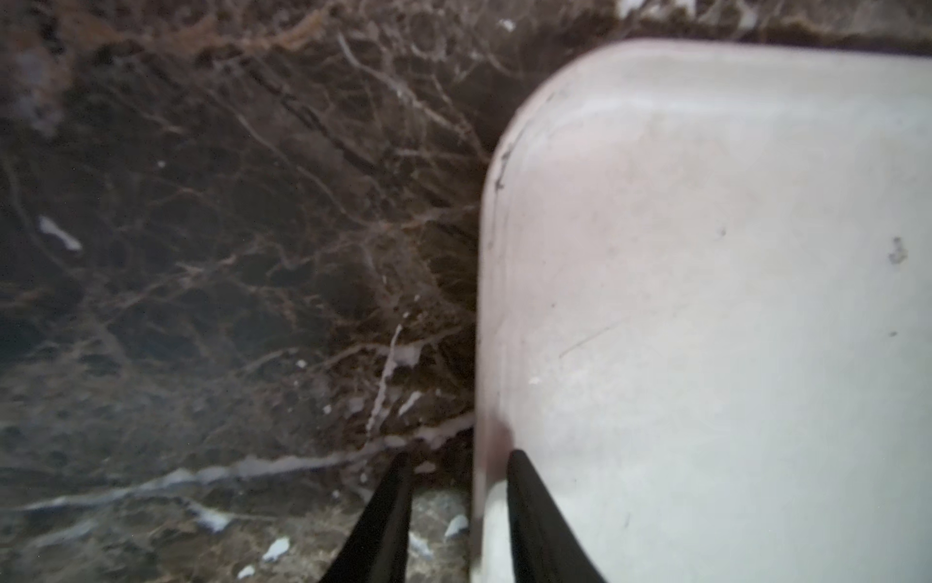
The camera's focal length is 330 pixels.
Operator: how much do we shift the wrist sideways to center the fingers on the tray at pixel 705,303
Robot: It comes to 0.072 meters to the right.
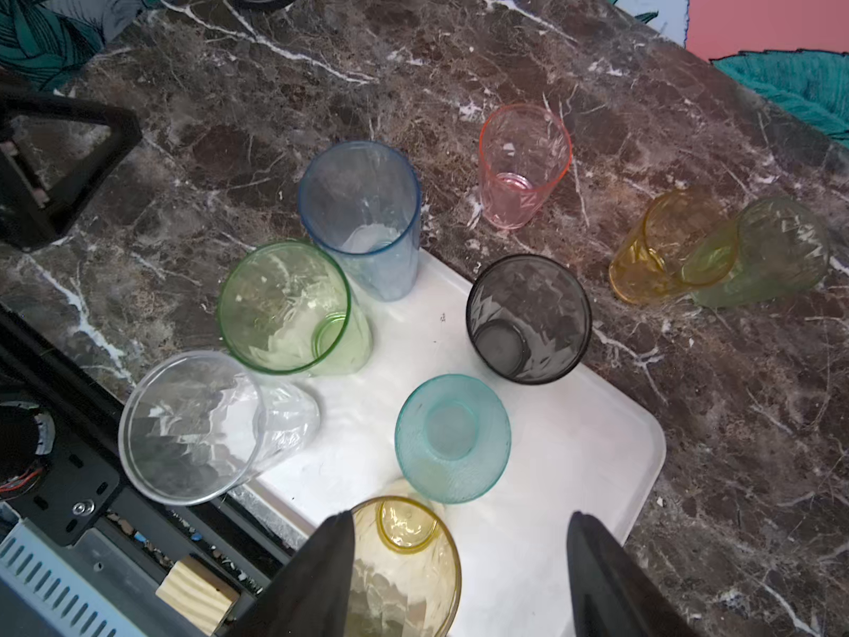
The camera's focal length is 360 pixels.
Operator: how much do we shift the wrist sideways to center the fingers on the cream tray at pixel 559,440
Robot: It comes to 0.105 meters to the right.
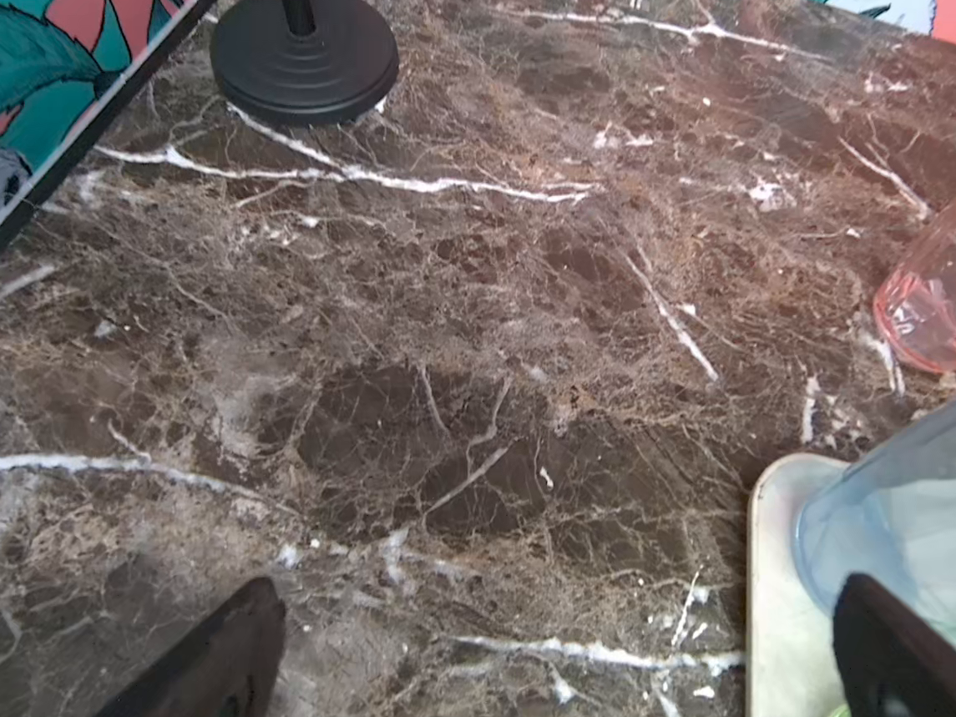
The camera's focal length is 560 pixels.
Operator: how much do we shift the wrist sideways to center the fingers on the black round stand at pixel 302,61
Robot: It comes to 0.149 meters to the left.
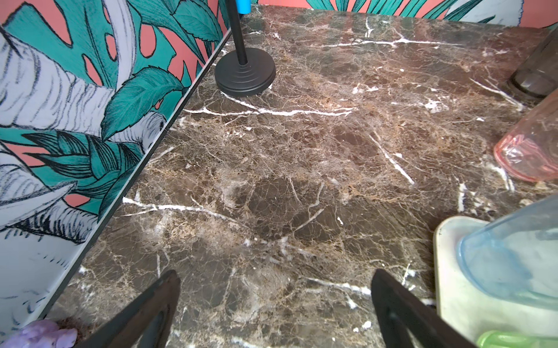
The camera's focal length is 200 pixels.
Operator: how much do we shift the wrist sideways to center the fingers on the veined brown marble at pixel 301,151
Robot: It comes to 0.045 meters to the right.
